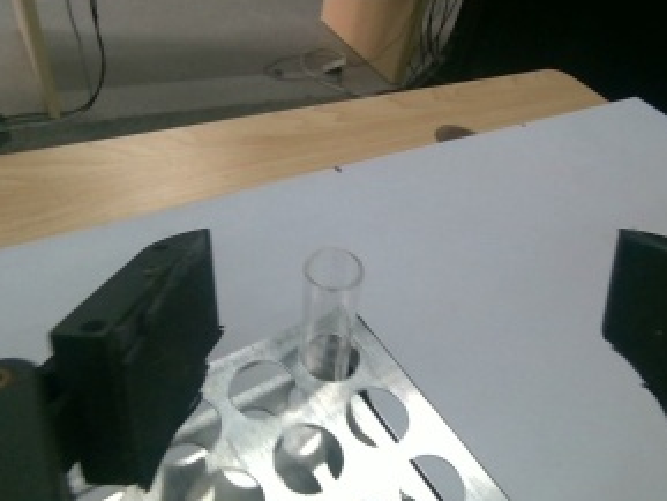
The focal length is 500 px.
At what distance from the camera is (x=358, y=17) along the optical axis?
6.508ft

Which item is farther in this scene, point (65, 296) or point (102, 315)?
point (65, 296)

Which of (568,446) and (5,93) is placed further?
(5,93)

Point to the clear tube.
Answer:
(333, 312)

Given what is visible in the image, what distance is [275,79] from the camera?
1789 millimetres

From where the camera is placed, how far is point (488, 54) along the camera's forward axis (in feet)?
4.548

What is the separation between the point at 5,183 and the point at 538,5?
1348 mm

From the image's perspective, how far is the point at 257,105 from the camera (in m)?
1.654

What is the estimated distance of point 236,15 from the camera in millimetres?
2111

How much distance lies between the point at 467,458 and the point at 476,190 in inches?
9.84

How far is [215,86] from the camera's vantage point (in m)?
1.686

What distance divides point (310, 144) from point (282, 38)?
1.829 meters

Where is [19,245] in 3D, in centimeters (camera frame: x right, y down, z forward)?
(-15.5, -0.2, 25.5)

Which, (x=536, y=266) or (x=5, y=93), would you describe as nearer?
(x=536, y=266)

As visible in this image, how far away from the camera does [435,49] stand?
1752mm

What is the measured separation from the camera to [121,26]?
6.143 feet

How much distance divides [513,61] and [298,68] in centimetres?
82.6

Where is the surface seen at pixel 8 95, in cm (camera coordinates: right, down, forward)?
(-93.6, -44.7, 148.5)
